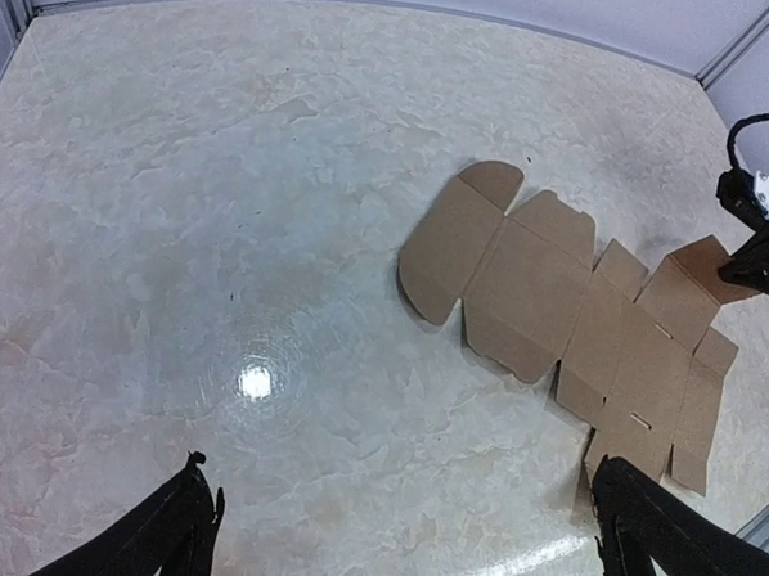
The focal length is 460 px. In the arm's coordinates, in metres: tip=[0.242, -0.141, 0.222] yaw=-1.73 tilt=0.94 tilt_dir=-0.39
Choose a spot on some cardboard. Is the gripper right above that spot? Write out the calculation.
Cardboard: at (646, 363)
Spot straight below the gripper: (307, 477)
Error right in the picture ~ 0.312 m
Error up in the picture ~ 0.086 m
Picture right, in the arm's axes = (cos(yaw), sin(yaw)) = (cos(-1.73), sin(-1.73)) = (-0.159, -0.987)
Picture up, in the arm's axes = (-sin(yaw), cos(yaw)) = (0.987, -0.159)
Move = error right * picture right + error up * picture up = 0.312 * (-0.159, -0.987) + 0.086 * (0.987, -0.159) = (0.035, -0.322) m
Target = tip + move = (0.242, -0.141) + (0.035, -0.322) = (0.277, -0.463) m
Length of the move = sqrt(0.035**2 + (-0.322)**2) = 0.324 m
Lined up (within 0.02 m)? 0.324 >= 0.02, so no
